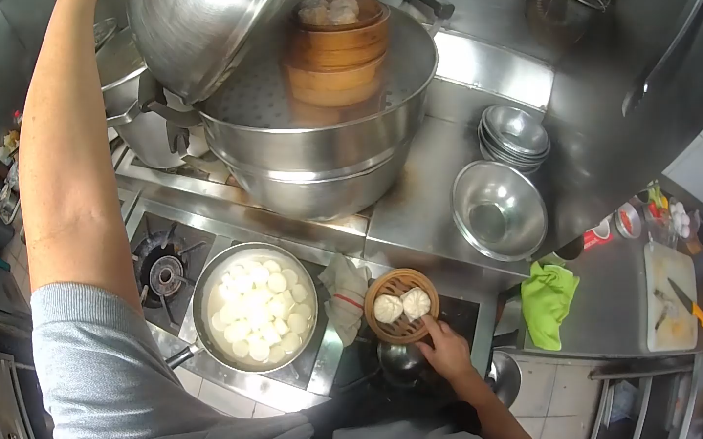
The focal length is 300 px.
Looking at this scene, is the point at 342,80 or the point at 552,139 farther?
the point at 552,139

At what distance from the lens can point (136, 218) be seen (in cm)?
79.4

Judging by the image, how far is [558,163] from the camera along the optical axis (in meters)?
0.540

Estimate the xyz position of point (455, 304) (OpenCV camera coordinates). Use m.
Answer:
(0.270, 0.220, 0.728)

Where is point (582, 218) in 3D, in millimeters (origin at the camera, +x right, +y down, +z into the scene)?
(523, -4, 534)

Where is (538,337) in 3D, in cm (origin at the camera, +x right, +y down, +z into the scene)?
(40.0, 24.7, 51.2)

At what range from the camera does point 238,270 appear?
2.208 feet

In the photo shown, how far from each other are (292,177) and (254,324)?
13.51 inches

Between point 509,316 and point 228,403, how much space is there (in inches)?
49.18

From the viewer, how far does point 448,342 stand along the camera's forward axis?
0.543 m

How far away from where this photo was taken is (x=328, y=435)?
24.3 centimetres

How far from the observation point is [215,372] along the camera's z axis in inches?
24.05

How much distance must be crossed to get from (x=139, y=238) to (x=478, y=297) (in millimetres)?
995

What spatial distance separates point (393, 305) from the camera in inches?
24.39

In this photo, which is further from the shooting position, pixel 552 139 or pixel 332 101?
pixel 552 139

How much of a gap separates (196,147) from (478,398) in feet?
2.696

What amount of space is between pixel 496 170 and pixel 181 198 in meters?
0.838

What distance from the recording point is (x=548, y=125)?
1.859 ft

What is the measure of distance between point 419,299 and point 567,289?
35.5 centimetres

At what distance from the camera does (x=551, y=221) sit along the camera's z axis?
52.2 cm
